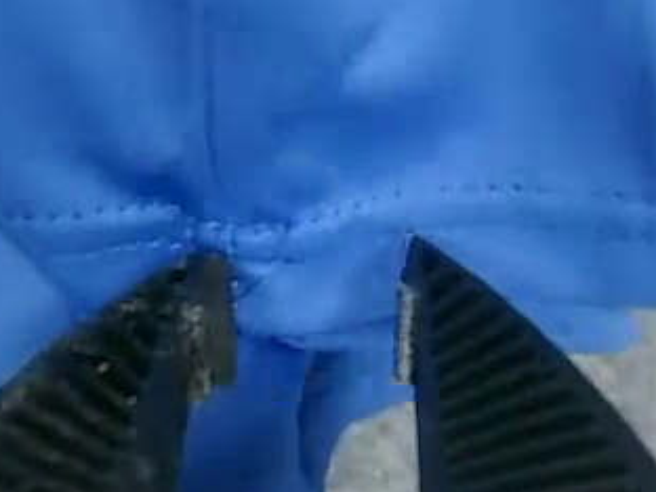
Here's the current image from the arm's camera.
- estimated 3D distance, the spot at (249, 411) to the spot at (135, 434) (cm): 4.0
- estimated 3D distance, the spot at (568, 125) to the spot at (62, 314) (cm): 7.4
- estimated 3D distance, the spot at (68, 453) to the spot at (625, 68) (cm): 8.1
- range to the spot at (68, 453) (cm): 9.6
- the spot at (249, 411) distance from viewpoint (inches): 5.5
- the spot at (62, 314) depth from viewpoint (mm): 132
